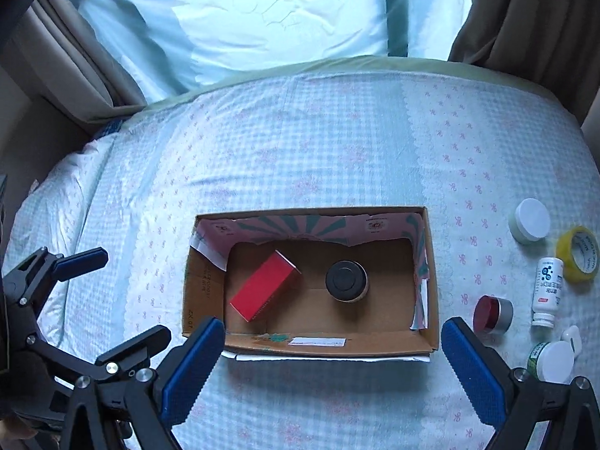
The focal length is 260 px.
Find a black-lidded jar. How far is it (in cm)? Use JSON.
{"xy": [346, 280], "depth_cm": 32.7}
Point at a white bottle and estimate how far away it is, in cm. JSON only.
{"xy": [550, 267], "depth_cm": 28.5}
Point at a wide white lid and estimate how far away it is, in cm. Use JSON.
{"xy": [531, 216], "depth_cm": 31.4}
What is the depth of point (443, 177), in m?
0.397
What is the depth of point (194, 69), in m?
0.754
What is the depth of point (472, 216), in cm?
37.1
